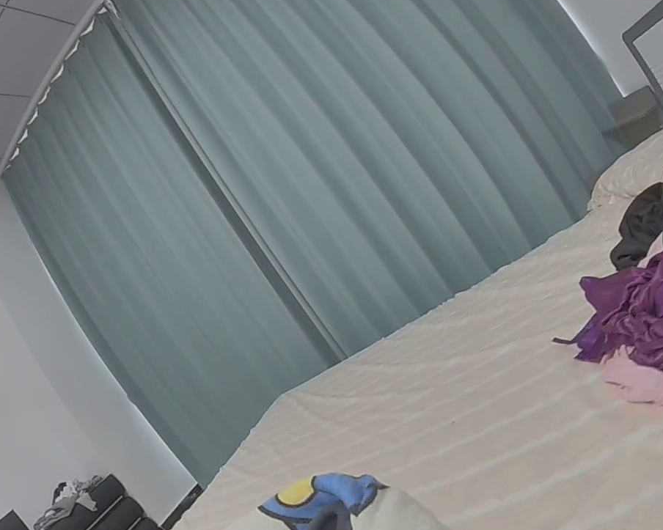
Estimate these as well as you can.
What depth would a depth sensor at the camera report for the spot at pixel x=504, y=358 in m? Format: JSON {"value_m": 0.68}
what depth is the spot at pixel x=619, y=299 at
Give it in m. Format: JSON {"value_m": 0.46}
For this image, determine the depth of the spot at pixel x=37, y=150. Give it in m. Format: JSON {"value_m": 2.29}
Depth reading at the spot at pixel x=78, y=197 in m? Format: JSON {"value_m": 2.20}
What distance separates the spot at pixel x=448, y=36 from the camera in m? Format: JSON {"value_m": 1.46}
